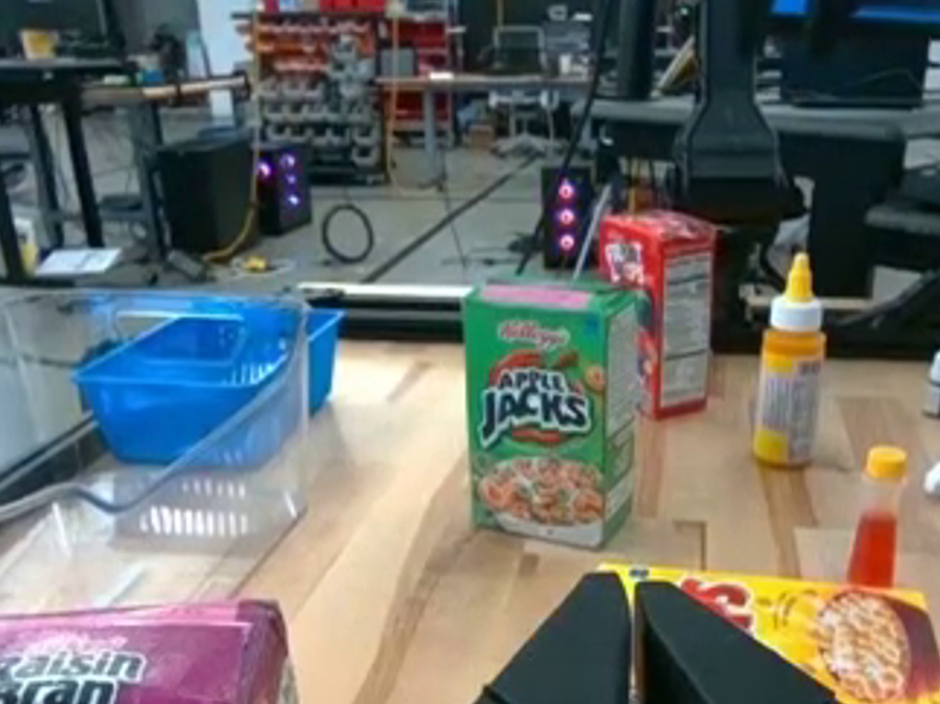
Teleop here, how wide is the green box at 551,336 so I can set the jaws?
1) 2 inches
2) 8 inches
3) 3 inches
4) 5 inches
3) 3 inches
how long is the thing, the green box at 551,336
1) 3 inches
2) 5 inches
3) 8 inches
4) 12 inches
2) 5 inches
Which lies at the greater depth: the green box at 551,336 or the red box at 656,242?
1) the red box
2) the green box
1) the red box
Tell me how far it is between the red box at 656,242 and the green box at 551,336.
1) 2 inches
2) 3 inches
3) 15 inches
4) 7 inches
4) 7 inches
